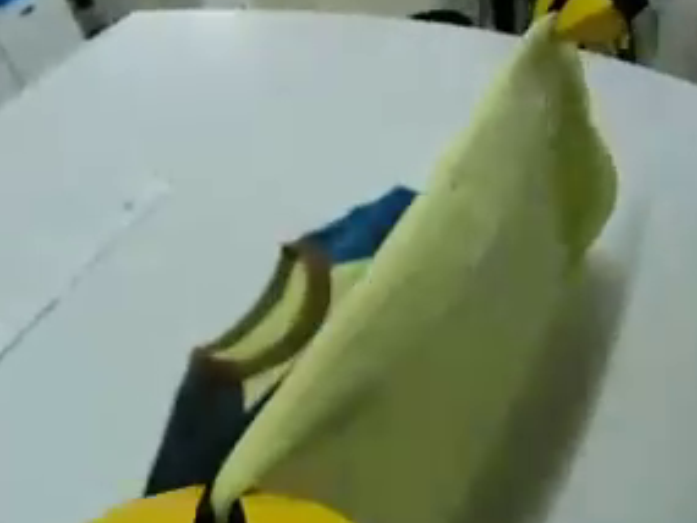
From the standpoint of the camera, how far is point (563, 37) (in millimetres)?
248

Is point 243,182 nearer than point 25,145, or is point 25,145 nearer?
point 243,182

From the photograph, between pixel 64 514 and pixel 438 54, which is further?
pixel 438 54

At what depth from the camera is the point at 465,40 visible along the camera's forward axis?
65.2 cm

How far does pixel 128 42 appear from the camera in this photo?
88.0 cm

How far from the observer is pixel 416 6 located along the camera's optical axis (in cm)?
265.4

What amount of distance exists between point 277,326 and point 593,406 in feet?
0.77

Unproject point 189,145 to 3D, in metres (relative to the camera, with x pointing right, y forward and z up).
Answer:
(-0.182, 0.578, 0.138)

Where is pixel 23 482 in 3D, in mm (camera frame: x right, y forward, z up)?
(-237, 311, -172)

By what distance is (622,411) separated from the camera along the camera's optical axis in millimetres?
301

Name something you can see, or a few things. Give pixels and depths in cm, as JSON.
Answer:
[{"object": "thin white strip", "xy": [62, 284], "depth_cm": 45.2}, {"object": "yellow garment", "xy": [465, 309], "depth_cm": 16.5}]

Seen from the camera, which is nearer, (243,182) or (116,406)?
(116,406)

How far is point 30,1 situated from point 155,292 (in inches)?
87.63

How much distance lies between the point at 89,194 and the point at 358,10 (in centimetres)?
257.9

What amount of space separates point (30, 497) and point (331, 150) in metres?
0.42

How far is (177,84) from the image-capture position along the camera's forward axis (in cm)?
69.5

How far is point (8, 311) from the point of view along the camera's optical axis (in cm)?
43.7

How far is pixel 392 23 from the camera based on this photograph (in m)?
0.72
